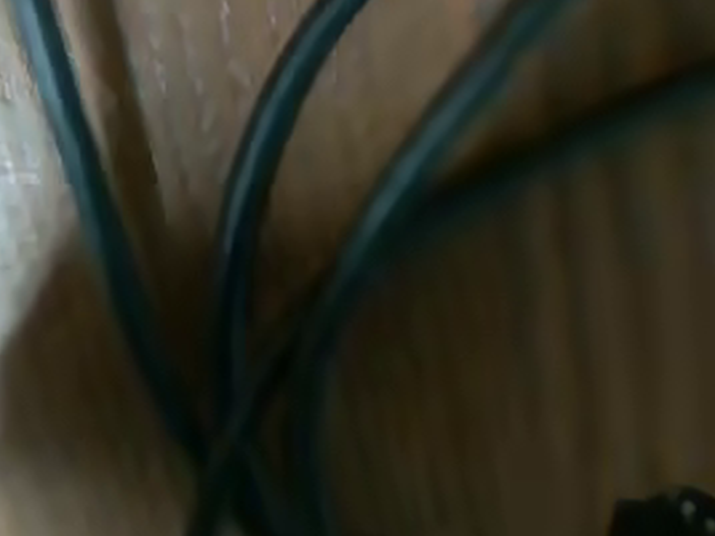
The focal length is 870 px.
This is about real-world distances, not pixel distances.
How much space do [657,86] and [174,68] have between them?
2.43 inches

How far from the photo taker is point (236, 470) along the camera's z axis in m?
0.117

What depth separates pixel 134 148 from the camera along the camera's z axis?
10.4 cm

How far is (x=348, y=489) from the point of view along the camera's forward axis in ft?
0.402

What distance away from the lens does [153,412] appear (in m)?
0.114

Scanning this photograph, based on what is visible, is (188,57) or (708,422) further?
(708,422)

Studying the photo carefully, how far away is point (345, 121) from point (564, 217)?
0.106 feet

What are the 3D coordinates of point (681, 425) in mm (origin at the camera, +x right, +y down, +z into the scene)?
(46, 23, 131)

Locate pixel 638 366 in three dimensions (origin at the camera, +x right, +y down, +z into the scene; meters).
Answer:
(0.039, 0.014, 0.127)

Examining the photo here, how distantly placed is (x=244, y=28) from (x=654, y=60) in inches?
2.08

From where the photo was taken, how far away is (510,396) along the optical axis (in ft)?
0.406

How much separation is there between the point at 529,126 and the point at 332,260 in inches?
1.20

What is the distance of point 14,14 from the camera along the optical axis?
3.83 inches

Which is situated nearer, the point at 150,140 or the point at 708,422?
the point at 150,140

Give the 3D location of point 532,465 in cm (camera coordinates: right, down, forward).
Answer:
(2.4, 2.8, 12.8)

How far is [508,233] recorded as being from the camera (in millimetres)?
117

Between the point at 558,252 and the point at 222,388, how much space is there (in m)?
0.048

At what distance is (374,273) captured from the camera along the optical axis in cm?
11.4

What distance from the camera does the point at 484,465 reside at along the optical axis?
126 millimetres

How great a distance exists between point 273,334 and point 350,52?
3.7 centimetres
